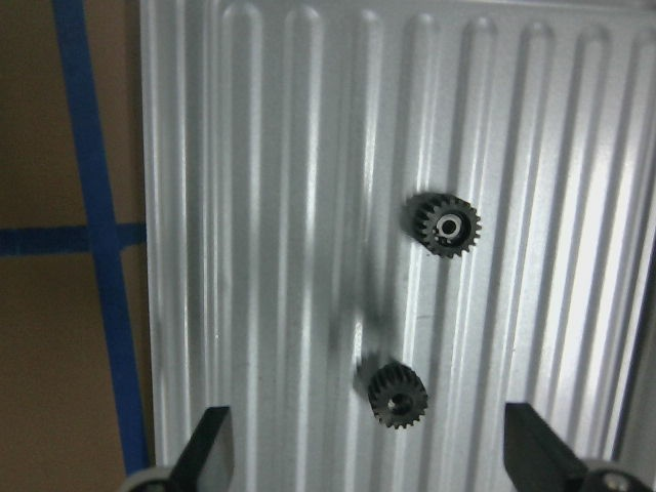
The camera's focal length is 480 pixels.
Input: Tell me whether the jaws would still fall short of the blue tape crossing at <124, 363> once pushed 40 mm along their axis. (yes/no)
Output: no
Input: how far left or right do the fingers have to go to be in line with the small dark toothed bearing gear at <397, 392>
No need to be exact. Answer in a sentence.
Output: The arm's lateral step to align the jaws with the small dark toothed bearing gear at <397, 392> is 14 mm right.
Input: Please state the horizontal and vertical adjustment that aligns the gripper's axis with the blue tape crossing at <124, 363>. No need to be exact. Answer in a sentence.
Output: Centering the claw on the blue tape crossing at <124, 363> means moving it 92 mm left and 9 mm up.
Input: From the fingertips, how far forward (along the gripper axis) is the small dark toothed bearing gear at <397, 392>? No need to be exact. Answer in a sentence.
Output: The gripper's remaining advance to be level with the small dark toothed bearing gear at <397, 392> is 22 mm.
